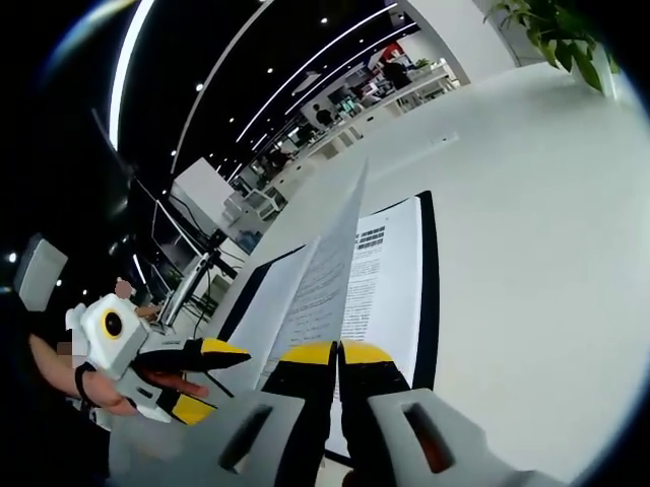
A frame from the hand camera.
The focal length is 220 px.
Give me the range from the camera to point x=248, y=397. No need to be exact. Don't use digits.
two inches
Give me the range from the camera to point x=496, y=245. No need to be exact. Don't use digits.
six inches
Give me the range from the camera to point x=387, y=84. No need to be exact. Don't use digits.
one hundred forty-two inches
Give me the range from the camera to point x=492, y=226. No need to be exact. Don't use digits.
six inches
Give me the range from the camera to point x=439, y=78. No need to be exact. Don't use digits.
fifty-eight inches
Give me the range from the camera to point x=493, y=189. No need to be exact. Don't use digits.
seven inches
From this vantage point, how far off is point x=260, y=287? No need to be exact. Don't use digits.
eighteen inches
